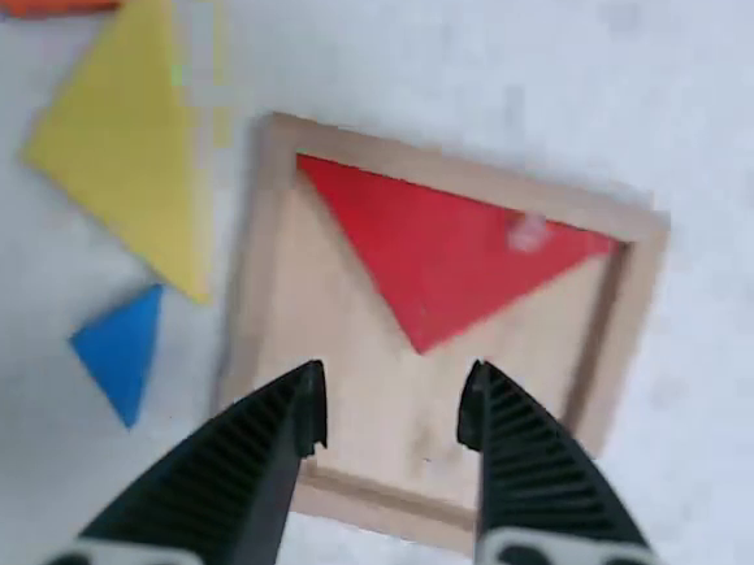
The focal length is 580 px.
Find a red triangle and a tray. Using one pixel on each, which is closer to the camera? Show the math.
Red triangle: at (442, 260), depth ≈ 17.0 cm
Tray: at (377, 500), depth ≈ 19.2 cm
Depths: 17.0 < 19.2
Closer: red triangle
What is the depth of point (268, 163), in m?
0.162
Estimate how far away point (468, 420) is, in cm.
11.9
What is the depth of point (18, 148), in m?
0.166
